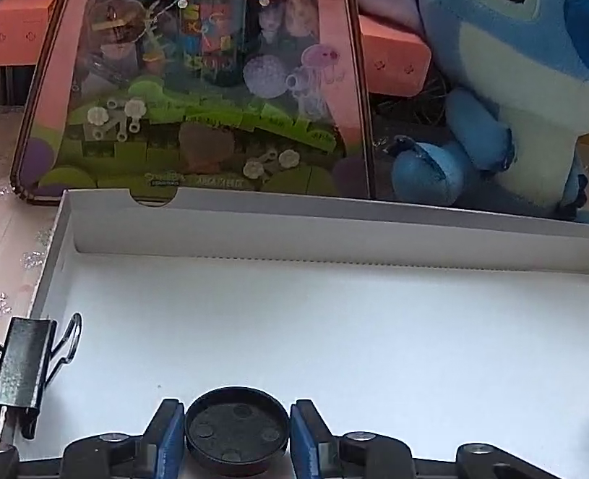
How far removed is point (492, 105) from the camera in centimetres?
26.8

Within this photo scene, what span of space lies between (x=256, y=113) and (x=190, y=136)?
0.109ft

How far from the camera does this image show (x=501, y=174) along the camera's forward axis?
0.273m

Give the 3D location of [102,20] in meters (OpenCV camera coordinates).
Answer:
(-0.082, -0.098, 0.214)

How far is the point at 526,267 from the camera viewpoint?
27.9cm

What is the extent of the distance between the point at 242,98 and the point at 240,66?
0.016 metres

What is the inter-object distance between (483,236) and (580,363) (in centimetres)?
8.1

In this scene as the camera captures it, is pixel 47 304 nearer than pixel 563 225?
Yes

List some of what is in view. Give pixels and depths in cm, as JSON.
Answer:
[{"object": "white tray", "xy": [389, 333], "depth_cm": 22.8}, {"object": "round black cap", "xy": [236, 431], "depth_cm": 16.1}, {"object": "black binder clip", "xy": [24, 362], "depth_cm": 14.2}, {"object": "pink triangular display case", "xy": [193, 43], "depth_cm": 23.3}]

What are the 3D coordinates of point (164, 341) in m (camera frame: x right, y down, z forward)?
(-0.050, 0.039, 0.201)

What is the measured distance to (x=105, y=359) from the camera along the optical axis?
18.7 cm

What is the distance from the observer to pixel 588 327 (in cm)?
25.7

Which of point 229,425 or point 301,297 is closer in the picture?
point 229,425

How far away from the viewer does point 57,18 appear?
200 mm

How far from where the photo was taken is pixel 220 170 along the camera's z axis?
26.4 centimetres

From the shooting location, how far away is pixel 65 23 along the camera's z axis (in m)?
0.203

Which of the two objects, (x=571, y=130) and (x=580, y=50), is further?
(x=571, y=130)

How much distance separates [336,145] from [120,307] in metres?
0.129
